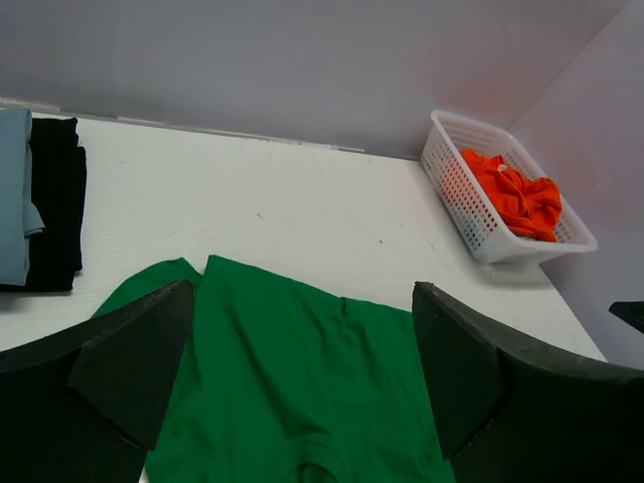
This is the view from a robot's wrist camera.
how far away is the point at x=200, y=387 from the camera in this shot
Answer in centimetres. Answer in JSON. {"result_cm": 38.6}
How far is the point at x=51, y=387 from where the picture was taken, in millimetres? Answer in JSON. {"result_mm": 72}
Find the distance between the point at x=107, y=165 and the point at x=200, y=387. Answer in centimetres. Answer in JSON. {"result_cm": 32.1}
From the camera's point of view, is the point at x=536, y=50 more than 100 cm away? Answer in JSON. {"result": false}
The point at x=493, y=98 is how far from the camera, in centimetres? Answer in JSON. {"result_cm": 82.0}
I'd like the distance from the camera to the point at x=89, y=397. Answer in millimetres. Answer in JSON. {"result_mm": 83}
